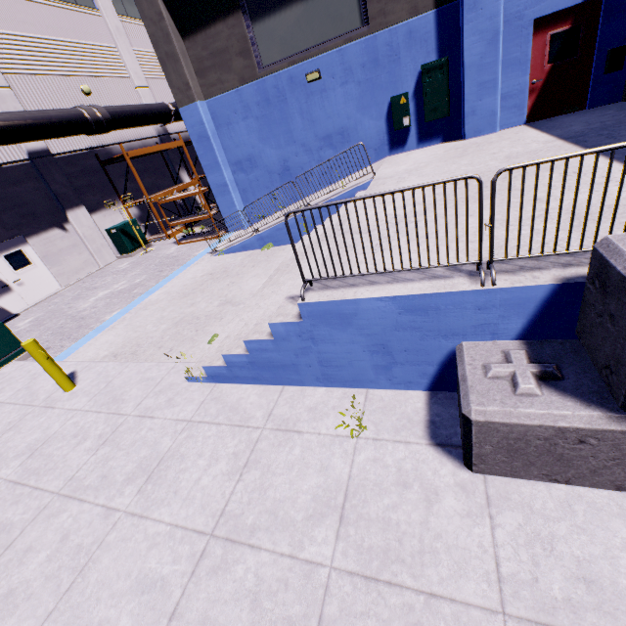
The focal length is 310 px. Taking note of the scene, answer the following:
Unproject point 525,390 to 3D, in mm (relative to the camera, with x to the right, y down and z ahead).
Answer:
(1734, 634, 2551)

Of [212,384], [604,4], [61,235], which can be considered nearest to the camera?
[212,384]

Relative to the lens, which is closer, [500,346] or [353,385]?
[500,346]

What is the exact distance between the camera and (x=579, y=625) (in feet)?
6.59

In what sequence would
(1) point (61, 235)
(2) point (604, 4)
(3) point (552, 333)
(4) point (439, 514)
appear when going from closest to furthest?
(4) point (439, 514)
(3) point (552, 333)
(2) point (604, 4)
(1) point (61, 235)

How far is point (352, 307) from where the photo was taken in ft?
11.5

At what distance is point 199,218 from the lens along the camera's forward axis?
46.6ft

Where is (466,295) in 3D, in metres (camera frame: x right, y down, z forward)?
(1.49, -0.17, 3.04)

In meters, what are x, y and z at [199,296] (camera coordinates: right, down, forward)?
(-3.21, -0.45, 8.81)

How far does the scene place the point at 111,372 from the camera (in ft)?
20.8

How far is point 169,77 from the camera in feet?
38.2

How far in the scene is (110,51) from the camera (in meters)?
16.8

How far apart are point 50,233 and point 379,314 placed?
16385 millimetres

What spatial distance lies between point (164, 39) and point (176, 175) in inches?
402

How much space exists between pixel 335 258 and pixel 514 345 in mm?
2471

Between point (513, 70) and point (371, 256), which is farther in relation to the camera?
point (513, 70)

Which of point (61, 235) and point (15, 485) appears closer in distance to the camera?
point (15, 485)

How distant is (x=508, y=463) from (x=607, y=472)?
2.22 feet

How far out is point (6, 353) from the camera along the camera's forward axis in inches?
317

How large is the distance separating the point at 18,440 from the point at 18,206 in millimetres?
12173

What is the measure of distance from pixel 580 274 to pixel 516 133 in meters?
8.39

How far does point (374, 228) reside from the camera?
521 cm

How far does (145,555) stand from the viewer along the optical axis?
3100 millimetres
